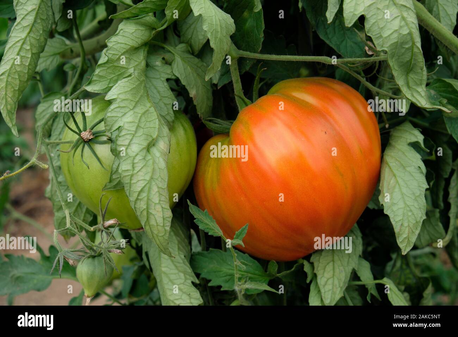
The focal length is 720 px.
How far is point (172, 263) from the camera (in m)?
0.428
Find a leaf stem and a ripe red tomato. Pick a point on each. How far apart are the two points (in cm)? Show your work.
Leaf stem: at (308, 59), depth ≈ 40.1 cm
Ripe red tomato: at (292, 168), depth ≈ 38.7 cm
Offset in the image plane ≈ 6.2 cm
Depth offset = 40.1 - 38.7 = 1.4 cm
Straight-line distance = √(offset in the image plane² + depth offset²) = √(6.2² + 1.4²) = 6.4 cm
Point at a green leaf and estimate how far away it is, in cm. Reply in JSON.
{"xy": [137, 125], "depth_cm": 37.0}
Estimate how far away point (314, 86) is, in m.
0.411
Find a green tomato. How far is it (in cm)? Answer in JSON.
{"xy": [100, 176], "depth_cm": 39.9}
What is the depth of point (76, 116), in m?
0.424
